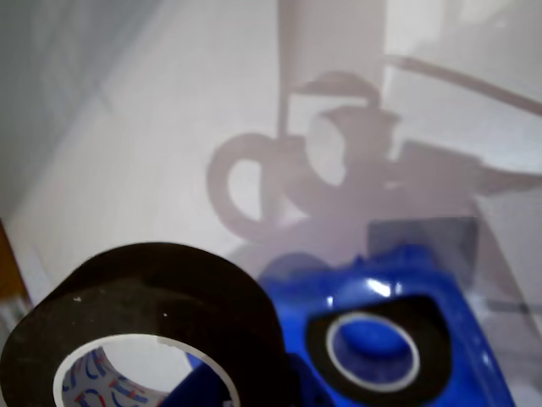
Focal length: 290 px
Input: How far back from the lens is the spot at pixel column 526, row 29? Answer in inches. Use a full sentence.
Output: Seen from the camera, the spot at pixel column 526, row 29 lies at a depth of 4.2in.
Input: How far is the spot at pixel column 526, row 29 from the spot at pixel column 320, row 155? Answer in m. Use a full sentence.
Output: Taking depth into account, the spot at pixel column 526, row 29 and the spot at pixel column 320, row 155 are 0.094m apart.
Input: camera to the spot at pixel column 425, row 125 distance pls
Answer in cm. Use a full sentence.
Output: From the viewpoint of this photo, the spot at pixel column 425, row 125 is 13.2cm away.
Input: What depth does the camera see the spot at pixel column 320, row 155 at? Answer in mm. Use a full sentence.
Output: The camera is separated from the spot at pixel column 320, row 155 by 158mm.
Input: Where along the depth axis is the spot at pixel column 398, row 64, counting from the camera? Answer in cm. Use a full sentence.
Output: In camera coordinates, the spot at pixel column 398, row 64 has a depth of 12.9cm.
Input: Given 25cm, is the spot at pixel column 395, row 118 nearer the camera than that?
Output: Yes
